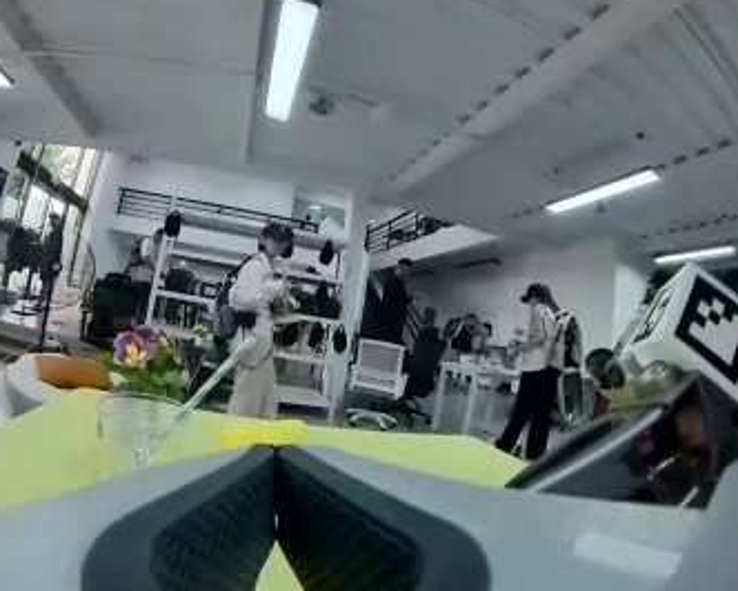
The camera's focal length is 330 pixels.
Which object, the surface at (454, 401) or the surface at (32, 138), has more distance to the camera? Answer in a sentence.
Answer: Comparing the surface at (454, 401) with the surface at (32, 138), the object at greater depth is the surface at (454, 401).
depth check: the surface at (456, 94) vs the surface at (490, 258), which is farther
Answer in a sentence.
Answer: From the camera's viewpoint, the farther of the surface at (456, 94) and the surface at (490, 258) is the surface at (490, 258).
Let me know the depth of the surface at (1, 112). Tell me briefly.
Answer: The depth of the surface at (1, 112) is 2.11 meters.
For this image, is the surface at (376, 165) less than 10 meters away from the camera?
Answer: Yes
So how far away from us is the surface at (383, 234) in this picture? Answer in a sentence.
Answer: The z-distance from the camera to the surface at (383, 234) is 6.00 meters.
